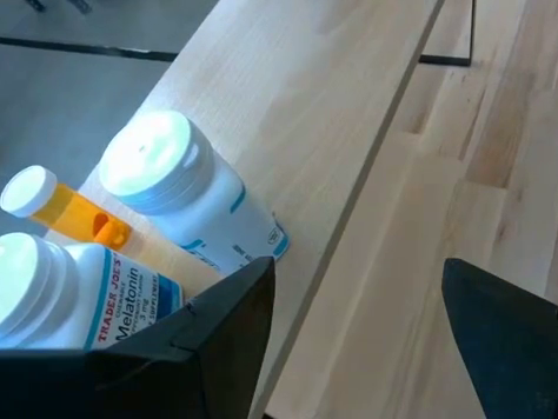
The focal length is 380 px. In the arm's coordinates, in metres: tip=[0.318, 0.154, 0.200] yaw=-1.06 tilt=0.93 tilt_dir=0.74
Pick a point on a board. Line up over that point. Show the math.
Board: at (305, 125)
Where the gripper would land: (429, 376)
Error right in the image ≈ -0.046 m
Error up in the image ≈ 0.126 m
Image right, in the arm's axes = (cos(yaw), sin(yaw)) = (cos(-1.06), sin(-1.06)) = (0.489, -0.872)
Image up, in the arm's axes = (-sin(yaw), cos(yaw)) = (0.872, 0.489)
Move = error right · image right + error up · image up = -0.046 · (0.489, -0.872) + 0.126 · (0.872, 0.489) = (0.087, 0.102) m
Goal = tip + move = (0.318, 0.154) + (0.087, 0.102) = (0.405, 0.256) m
Distance to move = √(0.087² + 0.102²) = 0.134 m
Already lined up (within 0.02 m)? 0.134 ≥ 0.02, so no
